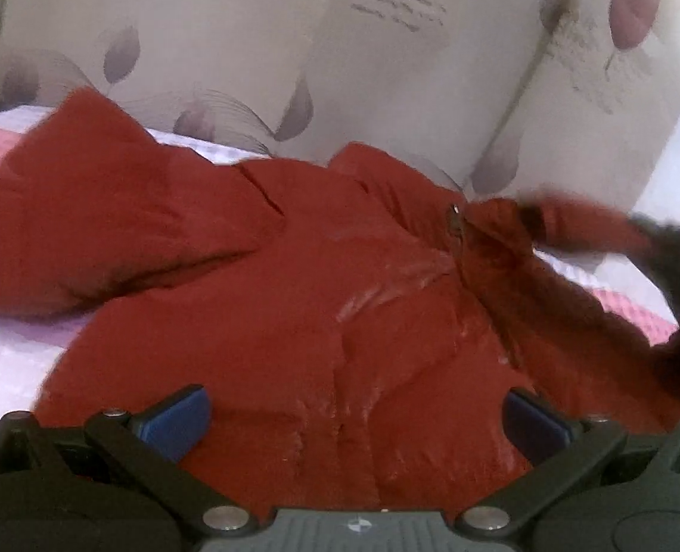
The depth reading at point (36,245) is 198 millimetres.
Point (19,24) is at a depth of 410 millimetres.
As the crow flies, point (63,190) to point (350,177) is 268 millimetres.
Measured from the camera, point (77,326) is 206 millimetres away.
